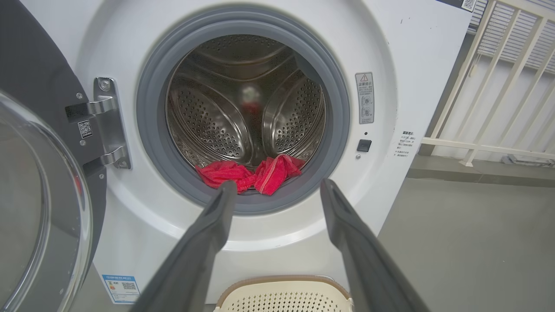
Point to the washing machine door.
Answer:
[39, 195]

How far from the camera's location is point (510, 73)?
4.127ft

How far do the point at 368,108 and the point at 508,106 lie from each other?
1.787m

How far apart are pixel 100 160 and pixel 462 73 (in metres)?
1.781

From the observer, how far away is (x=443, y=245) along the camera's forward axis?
86.5 cm

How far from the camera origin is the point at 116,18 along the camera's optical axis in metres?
0.252

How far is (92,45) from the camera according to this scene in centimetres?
25.6

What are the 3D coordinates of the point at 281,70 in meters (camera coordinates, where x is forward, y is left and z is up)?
(0.610, -0.009, 0.282)

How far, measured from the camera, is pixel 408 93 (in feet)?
1.058

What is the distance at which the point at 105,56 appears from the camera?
0.271 meters

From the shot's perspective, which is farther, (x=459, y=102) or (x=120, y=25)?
(x=459, y=102)

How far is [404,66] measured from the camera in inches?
11.90

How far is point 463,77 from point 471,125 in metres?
0.360

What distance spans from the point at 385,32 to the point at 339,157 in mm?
197

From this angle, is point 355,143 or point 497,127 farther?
point 497,127

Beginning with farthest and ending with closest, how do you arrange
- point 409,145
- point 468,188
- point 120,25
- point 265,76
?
point 468,188
point 265,76
point 409,145
point 120,25

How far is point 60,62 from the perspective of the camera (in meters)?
0.213

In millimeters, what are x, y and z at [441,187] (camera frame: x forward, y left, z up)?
(1323, -1042, -132)
